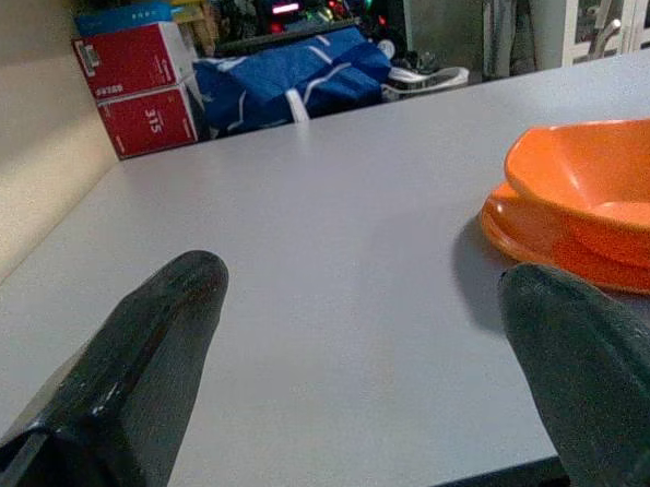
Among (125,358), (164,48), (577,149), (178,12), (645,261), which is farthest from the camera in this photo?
(178,12)

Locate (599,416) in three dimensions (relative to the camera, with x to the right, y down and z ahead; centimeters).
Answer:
(4.2, 2.7, 6.7)

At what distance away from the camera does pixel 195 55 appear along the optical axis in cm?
96.8

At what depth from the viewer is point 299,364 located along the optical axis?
0.831ft

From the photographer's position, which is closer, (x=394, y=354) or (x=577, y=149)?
(x=394, y=354)

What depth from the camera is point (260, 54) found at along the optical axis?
0.803m

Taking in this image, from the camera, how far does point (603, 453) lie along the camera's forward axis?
0.067 metres

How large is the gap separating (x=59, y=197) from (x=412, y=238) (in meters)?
0.495

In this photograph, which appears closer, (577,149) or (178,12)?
(577,149)

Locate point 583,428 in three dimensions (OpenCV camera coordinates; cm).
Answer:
(4.2, 3.0, 7.2)

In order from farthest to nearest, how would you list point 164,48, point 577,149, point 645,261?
point 164,48 → point 577,149 → point 645,261

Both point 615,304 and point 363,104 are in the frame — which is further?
point 363,104

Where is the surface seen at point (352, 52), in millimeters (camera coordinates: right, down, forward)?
(52, -358, 830)

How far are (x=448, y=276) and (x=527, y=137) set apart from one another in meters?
0.138

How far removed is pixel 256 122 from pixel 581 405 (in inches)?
31.67

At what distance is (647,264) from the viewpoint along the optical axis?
247mm

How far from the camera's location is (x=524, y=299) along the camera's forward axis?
0.089 meters

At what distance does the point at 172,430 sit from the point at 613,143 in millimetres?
383

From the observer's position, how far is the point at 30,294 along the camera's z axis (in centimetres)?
40.2

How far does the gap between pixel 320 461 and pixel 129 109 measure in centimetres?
76.8

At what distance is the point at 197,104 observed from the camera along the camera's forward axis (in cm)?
85.1

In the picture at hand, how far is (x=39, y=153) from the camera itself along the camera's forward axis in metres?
0.573

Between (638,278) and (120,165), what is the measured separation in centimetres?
74.2
